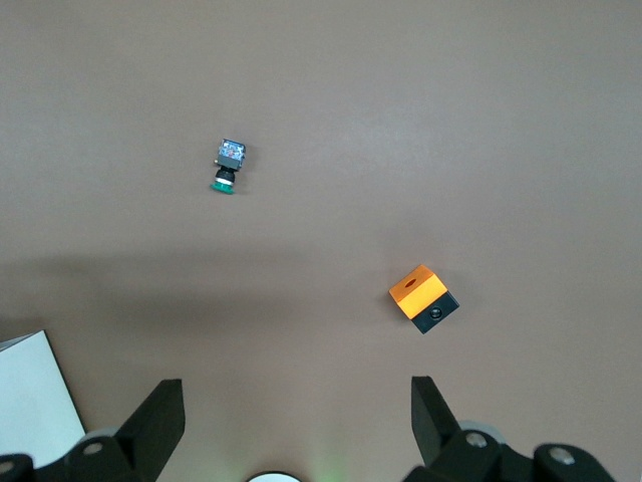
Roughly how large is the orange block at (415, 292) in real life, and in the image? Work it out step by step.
Physical size: about 7.0 cm
Edges: (399, 305), (436, 276)
Size in pixels = sqrt((436 - 399)^2 + (305 - 276)^2) = 47 px
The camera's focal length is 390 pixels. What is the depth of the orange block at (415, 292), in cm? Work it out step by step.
Distance = focal length * physical size / size in pixels = 390 * 7.0 / 47 = 58.1 cm
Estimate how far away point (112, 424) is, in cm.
68.3
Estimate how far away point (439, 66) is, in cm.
60.0
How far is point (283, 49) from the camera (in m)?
0.595
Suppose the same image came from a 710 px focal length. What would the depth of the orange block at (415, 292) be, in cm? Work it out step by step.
Distance = focal length * physical size / size in pixels = 710 * 7.0 / 47 = 105.7 cm
